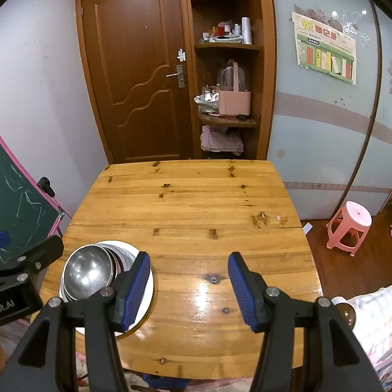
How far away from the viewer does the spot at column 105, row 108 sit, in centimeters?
Roughly 134.3 cm.
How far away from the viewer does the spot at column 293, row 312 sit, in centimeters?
Roughly 6.1 cm.
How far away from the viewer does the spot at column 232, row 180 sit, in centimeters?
Roughly 57.5 cm.
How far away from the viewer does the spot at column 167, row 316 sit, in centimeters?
Roughly 28.1 cm.
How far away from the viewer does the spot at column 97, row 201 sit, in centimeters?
Roughly 53.5 cm.
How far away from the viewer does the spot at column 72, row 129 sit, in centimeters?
Roughly 109.3 cm.
